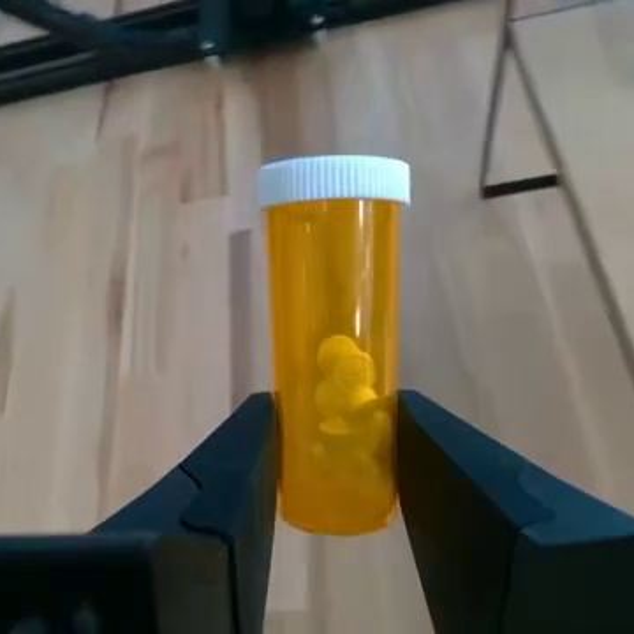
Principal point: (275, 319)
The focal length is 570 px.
How many cm is the orange medicine bottle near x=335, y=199 from the camera along each axis? The axes are x forward, y left, z up; give signed x, y, z.
=> (9.2, -0.8, 1.9)
